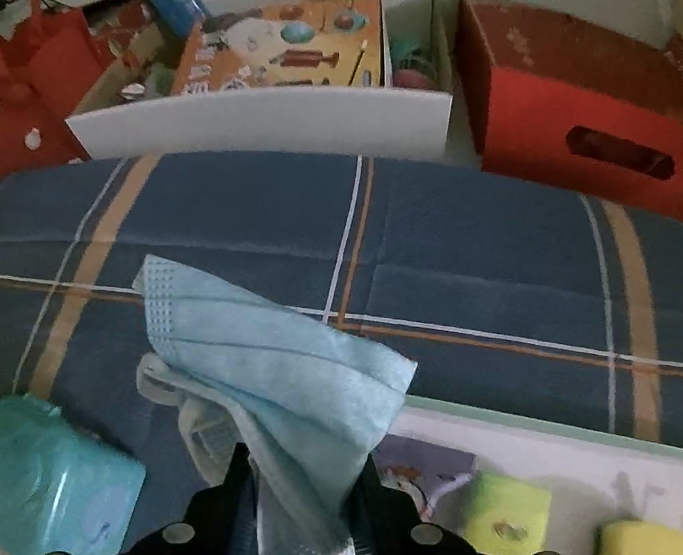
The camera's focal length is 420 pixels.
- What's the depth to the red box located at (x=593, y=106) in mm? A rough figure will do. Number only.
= 349
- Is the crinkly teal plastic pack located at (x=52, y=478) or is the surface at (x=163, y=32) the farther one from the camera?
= surface at (x=163, y=32)
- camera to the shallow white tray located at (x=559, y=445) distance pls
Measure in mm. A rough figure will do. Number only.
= 212
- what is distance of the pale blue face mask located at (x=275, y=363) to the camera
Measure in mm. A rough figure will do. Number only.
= 107
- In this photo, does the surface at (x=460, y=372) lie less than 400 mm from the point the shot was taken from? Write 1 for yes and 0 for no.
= 1
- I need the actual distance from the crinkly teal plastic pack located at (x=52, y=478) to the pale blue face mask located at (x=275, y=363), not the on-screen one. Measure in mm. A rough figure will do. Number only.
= 137
